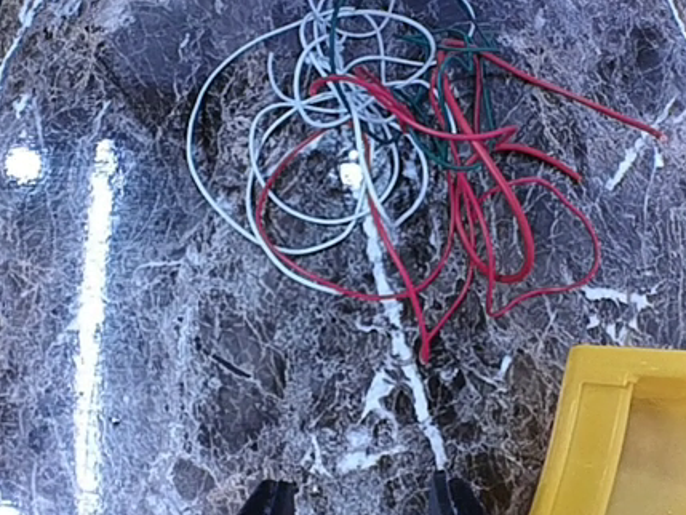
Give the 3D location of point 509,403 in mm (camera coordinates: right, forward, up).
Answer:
(70, 219, -62)

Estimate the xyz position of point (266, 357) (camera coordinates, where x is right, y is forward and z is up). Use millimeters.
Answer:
(-30, 214, -40)

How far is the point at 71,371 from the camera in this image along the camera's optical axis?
0.203 meters

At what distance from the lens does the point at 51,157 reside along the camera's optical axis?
0.725 ft

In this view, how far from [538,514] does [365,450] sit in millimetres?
72

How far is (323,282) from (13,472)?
0.156 meters

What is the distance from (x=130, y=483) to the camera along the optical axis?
197mm

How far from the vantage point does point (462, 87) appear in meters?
0.250

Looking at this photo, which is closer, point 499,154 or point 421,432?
point 421,432

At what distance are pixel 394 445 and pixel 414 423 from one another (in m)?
0.012

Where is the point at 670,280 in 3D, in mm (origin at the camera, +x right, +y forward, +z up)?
(163, 240, -13)

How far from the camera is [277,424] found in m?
0.209

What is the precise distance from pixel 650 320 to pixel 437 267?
11.2cm

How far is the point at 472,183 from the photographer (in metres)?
0.240

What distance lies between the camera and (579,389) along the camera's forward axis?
190 millimetres

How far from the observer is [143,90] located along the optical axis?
23.3 cm

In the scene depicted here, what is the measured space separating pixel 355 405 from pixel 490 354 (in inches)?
2.37

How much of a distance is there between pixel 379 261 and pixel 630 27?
0.693ft

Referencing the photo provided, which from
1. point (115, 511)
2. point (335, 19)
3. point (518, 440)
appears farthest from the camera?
point (335, 19)

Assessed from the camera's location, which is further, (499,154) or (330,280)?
(499,154)

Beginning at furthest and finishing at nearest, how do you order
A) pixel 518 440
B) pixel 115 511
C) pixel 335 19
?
pixel 335 19
pixel 518 440
pixel 115 511

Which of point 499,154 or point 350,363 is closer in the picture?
point 350,363

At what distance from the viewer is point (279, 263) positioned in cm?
20.6
